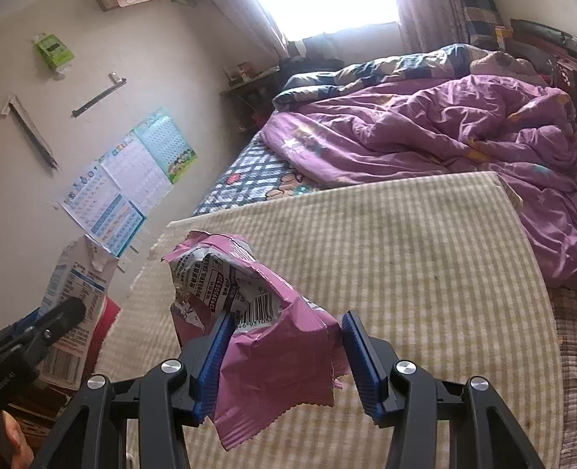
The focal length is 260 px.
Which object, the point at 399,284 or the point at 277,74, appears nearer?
the point at 399,284

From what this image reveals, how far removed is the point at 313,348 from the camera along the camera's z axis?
3.83 inches

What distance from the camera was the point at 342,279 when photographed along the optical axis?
243 millimetres

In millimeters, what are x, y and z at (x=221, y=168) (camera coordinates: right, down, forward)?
(-655, -658, 2483)

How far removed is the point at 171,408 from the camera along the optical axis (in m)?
0.053

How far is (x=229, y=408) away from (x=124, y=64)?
2327 millimetres

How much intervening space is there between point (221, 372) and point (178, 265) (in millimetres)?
64

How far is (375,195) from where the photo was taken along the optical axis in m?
0.305

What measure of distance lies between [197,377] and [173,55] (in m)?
2.702

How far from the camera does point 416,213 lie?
26.2 centimetres

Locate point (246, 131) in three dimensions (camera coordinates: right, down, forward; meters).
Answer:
(-0.469, -1.156, 2.751)

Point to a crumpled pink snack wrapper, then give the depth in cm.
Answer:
[261,336], 9.4 cm

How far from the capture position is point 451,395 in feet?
0.194

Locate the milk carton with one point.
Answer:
(93, 286)

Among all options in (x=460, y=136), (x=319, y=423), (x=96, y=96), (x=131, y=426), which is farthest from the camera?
(x=96, y=96)

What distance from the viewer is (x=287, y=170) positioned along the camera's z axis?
115.5 centimetres

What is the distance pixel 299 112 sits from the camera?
1.476 meters

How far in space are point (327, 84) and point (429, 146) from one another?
1.053 meters

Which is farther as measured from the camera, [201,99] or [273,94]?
[273,94]
